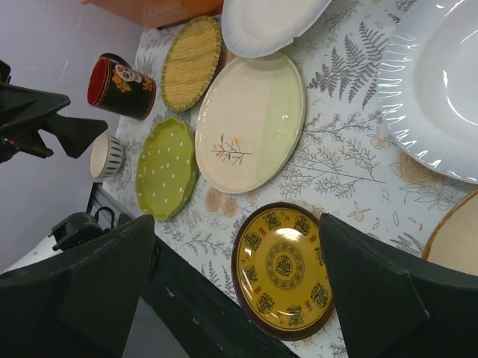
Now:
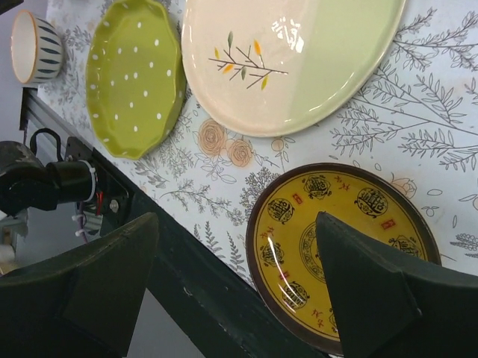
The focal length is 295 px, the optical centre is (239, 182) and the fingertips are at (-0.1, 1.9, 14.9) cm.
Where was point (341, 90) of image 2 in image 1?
[280, 159]
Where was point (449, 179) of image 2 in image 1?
[341, 204]
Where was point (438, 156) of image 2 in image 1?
[333, 192]
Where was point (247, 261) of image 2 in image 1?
[234, 284]
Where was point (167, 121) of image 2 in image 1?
[184, 191]
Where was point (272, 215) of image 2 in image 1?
[248, 246]
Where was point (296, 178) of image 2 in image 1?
[259, 216]
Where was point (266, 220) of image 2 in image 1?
[244, 249]
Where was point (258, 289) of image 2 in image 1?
[242, 305]
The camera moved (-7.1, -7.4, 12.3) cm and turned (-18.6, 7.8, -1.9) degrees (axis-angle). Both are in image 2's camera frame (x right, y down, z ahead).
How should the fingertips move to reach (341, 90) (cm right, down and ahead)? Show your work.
Same point in image 1: (280, 159)
Lens distortion: small
Without the rotation = (280, 159) rotated by (18.6, -7.8, 1.9) degrees = (243, 58)
Shift in x = 243 - 341 = -98 px
Pixels from centre = 243 - 239 = 4 px
Depth = (focal length * move right - pixels from centre * move ahead) / shift = (295 * (-7.1) - 4 * 12.3) / (-98) = (-2094.5 - 49.2) / (-98) = -2143.7 / (-98) = 21.9 cm
Right of the camera = (x - centre x) * depth / focal length = (341 - 239) * 21.9 / 295 = 7.6 cm
Down from the camera = (y - centre y) * depth / focal length = (90 - 182) * 21.9 / 295 = -6.8 cm
From the fingertips = (right, down, depth) - fingertips = (7.6, -6.8, 21.9) - (-0.1, 1.9, 14.9) = (7.7, -8.7, 7.0) cm
If I closed now, would that point be between the fingertips? no
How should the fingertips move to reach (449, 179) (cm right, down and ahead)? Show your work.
Same point in image 1: (341, 204)
Lens distortion: small
Without the rotation = (341, 204) rotated by (18.6, -7.8, 1.9) degrees = (300, 110)
Shift in x = 300 - 449 = -149 px
Pixels from centre = 300 - 239 = 61 px
Depth = (focal length * move right - pixels from centre * move ahead) / shift = (295 * (-7.1) - 61 * 12.3) / (-149) = (-2094.5 - 750.3) / (-149) = -2844.8 / (-149) = 19.1 cm
Right of the camera ~ 13.9 cm
Down from the camera ~ -0.2 cm
From the fingertips = (right, down, depth) - fingertips = (13.9, -0.2, 19.1) - (-0.1, 1.9, 14.9) = (14.0, -2.1, 4.2) cm
If I closed now, would that point be between the fingertips? no
